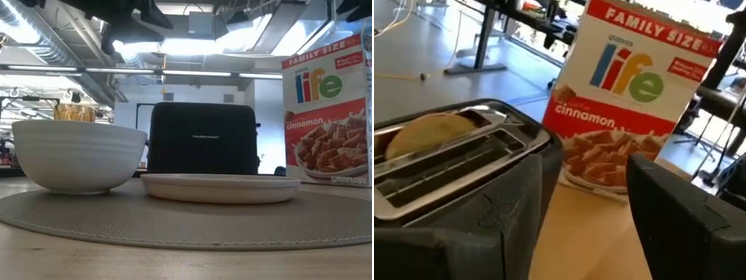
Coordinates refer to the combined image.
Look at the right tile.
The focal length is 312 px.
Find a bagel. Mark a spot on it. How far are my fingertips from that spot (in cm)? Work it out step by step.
Where the fingertips would meet: at (583, 165), depth ≈ 11.0 cm
Bagel: at (432, 135), depth ≈ 28.2 cm
Ahead = object depth - fingertip depth = 28.2 - 11.0 = 17.2 cm
Right of the fingertips ≈ -12.1 cm
Down from the fingertips ≈ 0.3 cm
Total distance = √(ahead² + right² + down²) = √(17.2² + (-12.1)² + 0.3²) = 21.0 cm
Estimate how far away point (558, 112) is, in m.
0.50
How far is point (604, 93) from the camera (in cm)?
47.3
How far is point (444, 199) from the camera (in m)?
0.23
